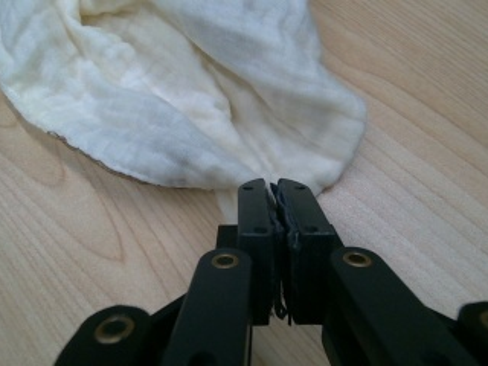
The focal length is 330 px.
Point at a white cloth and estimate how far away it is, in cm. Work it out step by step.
Pixel: (183, 87)
Opposite edges: (8, 96), (357, 96)
Size in the image = 357 - 8 = 349 px
Real size ≈ 13.1 cm
Depth = focal length * real size / size in the image = 330 * 13.1 / 349 = 12.4 cm
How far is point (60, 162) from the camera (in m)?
0.128
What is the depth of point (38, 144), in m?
0.131
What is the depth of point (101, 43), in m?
0.134
